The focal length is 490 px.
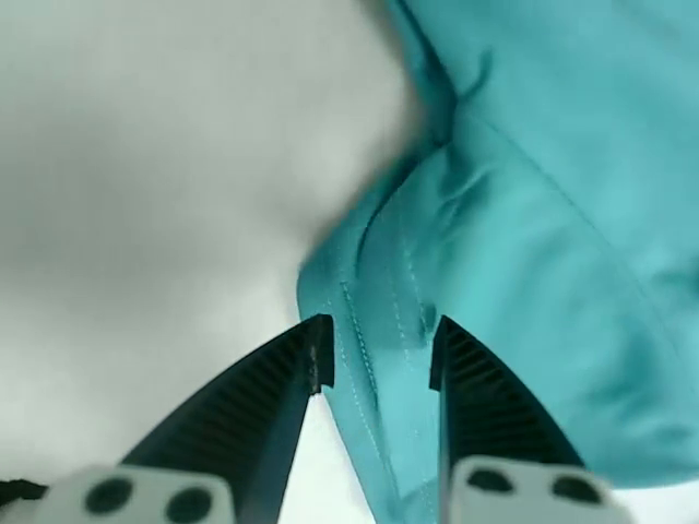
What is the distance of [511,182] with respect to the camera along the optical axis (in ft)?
0.441

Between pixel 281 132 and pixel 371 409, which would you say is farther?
pixel 371 409

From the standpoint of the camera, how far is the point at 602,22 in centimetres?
11.8

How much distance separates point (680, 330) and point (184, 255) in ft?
0.493

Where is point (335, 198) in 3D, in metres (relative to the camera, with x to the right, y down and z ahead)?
(-0.006, -0.017, 0.132)

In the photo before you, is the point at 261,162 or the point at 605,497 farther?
the point at 261,162

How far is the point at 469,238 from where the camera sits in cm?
13.6

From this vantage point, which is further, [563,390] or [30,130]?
[563,390]

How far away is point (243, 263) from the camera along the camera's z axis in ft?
0.449

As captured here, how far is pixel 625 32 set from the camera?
12.0cm

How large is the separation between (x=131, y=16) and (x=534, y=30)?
9.5 centimetres

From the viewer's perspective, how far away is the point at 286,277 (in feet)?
0.456

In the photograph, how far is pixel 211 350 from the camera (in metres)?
0.146

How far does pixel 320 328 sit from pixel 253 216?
3.5cm

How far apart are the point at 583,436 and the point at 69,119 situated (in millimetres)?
174

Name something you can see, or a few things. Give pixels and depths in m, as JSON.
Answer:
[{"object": "stitched hem", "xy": [376, 328], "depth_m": 0.140}]

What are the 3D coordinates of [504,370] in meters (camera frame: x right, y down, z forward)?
(0.031, 0.023, 0.107)

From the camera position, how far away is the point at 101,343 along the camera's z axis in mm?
142
